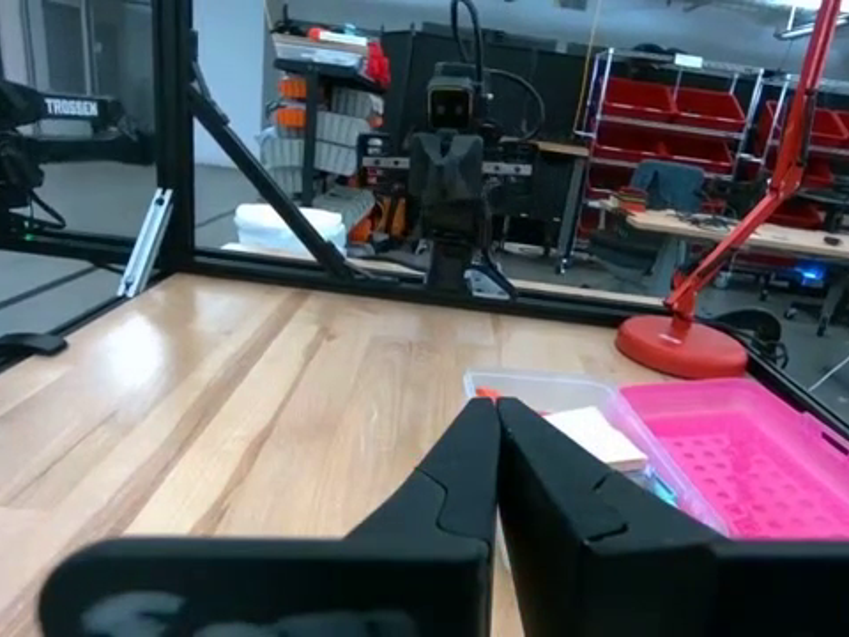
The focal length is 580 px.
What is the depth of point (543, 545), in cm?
7.3
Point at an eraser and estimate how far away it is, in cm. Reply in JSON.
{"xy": [584, 425], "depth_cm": 40.6}
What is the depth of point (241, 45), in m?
4.677
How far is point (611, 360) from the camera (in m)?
0.652
